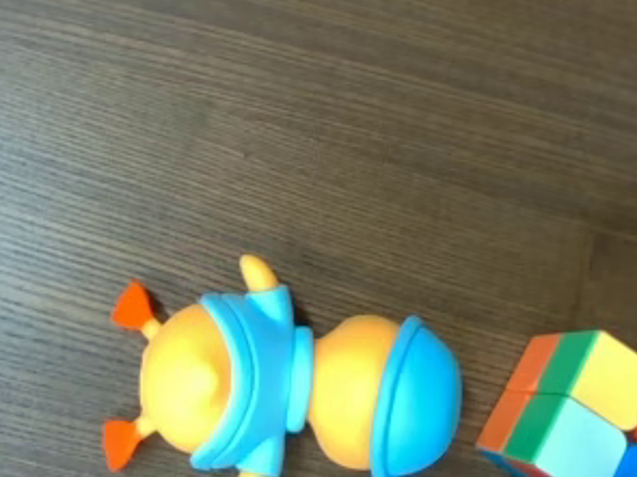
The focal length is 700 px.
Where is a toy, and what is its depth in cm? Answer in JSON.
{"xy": [242, 380], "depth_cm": 21.0}
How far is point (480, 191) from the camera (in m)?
0.287
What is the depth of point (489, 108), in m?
0.296
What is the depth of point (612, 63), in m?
0.309
